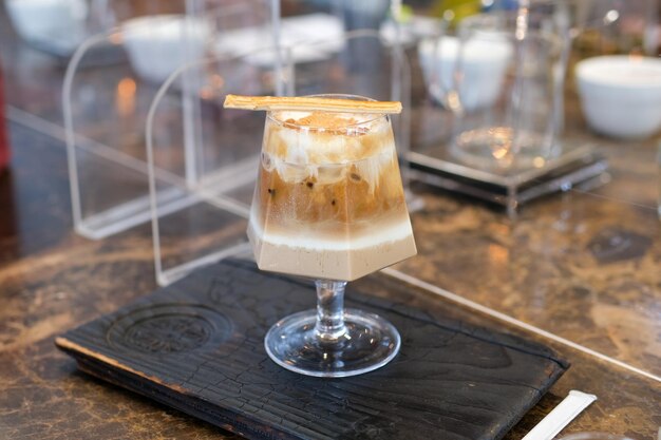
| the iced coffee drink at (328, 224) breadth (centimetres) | 8.6 |
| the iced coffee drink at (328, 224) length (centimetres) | 15.1 |
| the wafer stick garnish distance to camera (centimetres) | 80.6 |
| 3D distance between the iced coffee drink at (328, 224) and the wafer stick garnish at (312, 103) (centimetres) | 6.6 |
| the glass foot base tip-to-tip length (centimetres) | 8.0 |
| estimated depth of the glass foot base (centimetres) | 86.4 |
